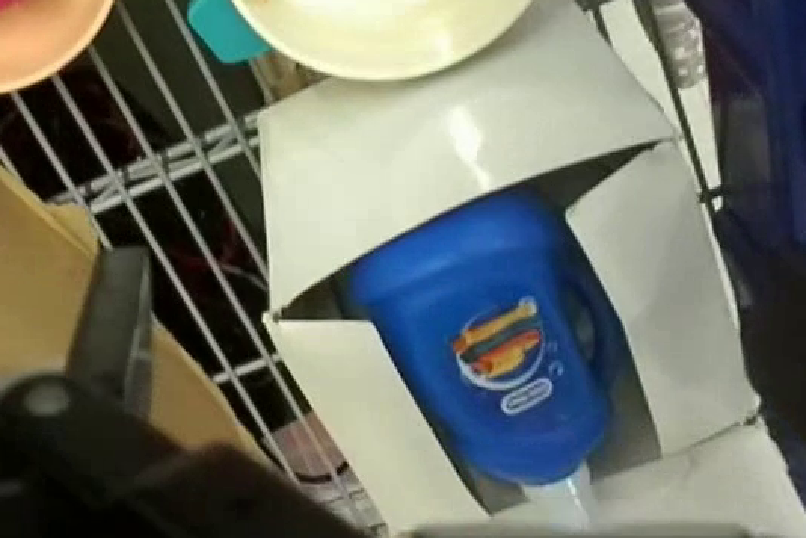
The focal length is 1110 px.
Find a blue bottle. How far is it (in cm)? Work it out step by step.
Location: (477, 290)
Endpoints: (432, 221), (579, 467)
Size in pixels = sqrt((579 - 432)^2 + (467 - 221)^2) = 287 px
Actual size ≈ 9.6 cm
Depth = focal length * actual size / size in pixels = 1110 * 9.6 / 287 = 37.1 cm
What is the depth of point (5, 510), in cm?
11.2
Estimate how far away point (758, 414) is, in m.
0.383
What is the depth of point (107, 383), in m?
0.124
